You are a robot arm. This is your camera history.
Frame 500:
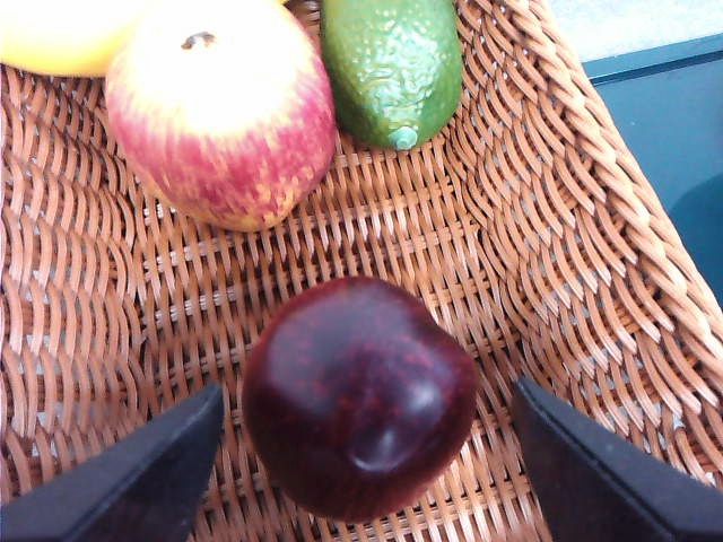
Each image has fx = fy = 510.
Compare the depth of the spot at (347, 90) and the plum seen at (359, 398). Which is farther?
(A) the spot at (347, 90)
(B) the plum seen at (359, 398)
(A)
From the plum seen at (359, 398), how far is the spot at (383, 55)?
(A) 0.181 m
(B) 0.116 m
(B)
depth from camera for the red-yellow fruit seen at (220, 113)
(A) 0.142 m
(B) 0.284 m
(A)
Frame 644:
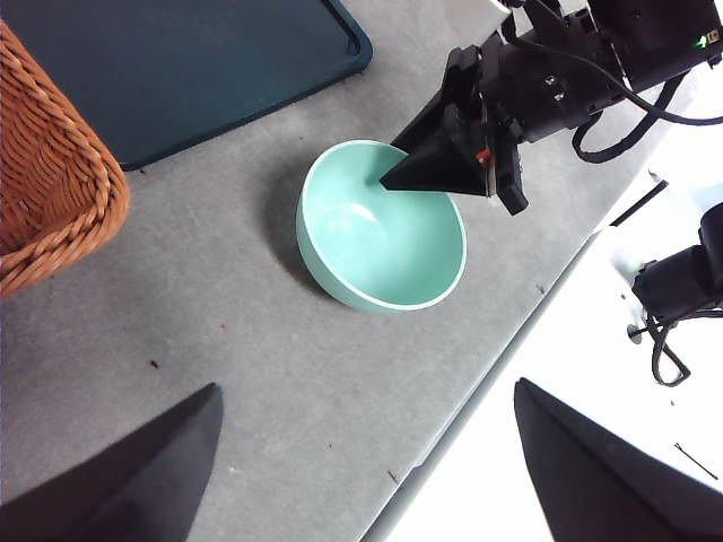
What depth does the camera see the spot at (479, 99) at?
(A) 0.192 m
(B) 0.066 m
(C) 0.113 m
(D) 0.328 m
(D)
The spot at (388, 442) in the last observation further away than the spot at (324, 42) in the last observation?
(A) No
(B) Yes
(A)
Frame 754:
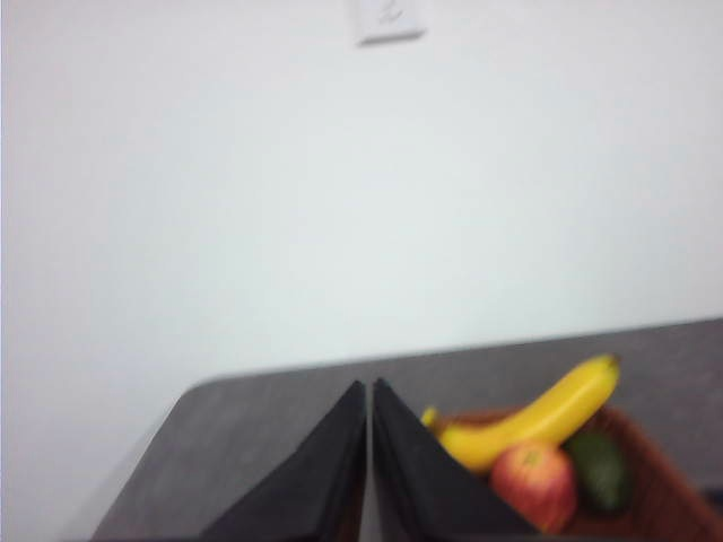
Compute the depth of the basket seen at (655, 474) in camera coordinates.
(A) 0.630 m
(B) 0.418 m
(B)
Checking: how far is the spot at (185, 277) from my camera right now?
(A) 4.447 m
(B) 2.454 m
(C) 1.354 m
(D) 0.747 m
(D)
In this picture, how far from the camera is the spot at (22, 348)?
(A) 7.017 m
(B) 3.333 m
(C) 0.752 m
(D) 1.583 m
(C)
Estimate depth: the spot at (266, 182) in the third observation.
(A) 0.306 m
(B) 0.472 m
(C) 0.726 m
(C)
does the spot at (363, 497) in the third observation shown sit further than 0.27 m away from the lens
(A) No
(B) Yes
(A)
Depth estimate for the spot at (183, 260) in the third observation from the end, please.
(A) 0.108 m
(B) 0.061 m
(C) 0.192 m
(C)
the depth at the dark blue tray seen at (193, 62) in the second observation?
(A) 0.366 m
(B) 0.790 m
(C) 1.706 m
(A)
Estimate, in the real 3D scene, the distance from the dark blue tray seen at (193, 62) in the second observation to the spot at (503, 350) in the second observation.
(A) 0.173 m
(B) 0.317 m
(B)
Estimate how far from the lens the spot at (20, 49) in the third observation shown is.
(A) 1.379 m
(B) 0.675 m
(B)
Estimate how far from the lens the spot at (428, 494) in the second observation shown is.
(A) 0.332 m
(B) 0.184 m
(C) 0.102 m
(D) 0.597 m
(A)
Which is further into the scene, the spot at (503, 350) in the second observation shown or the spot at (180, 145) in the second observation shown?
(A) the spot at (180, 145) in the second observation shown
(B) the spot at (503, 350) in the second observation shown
(B)
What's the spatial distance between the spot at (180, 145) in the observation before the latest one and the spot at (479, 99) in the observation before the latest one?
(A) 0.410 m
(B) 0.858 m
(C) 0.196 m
(C)
